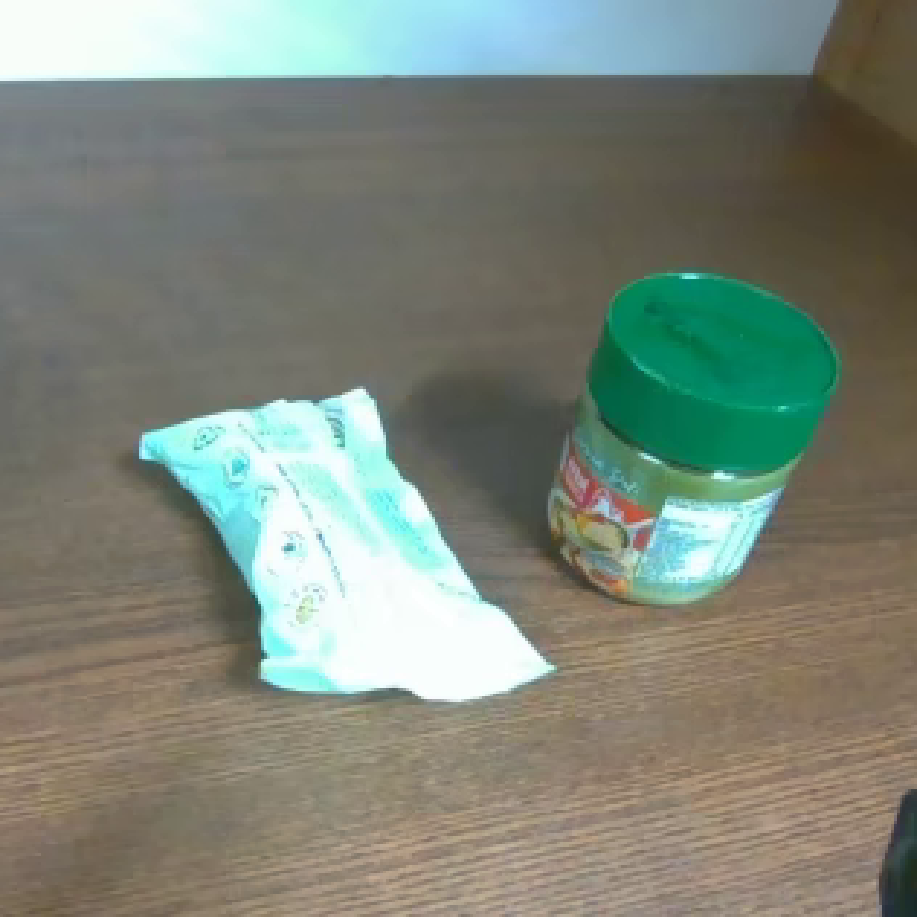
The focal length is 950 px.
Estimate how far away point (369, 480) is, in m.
0.308
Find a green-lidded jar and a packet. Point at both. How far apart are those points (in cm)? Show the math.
Green-lidded jar: pixel (712, 378), depth ≈ 25.0 cm
Packet: pixel (384, 619), depth ≈ 25.3 cm
Difference across the image ≈ 10.8 cm
Depth difference = 25.3 − 25.0 = 0.3 cm
Straight-line distance = √(difference across the image² + depth difference²) = √(10.8² + 0.3²) = 10.8 cm
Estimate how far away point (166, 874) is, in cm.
22.4
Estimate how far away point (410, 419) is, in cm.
35.4
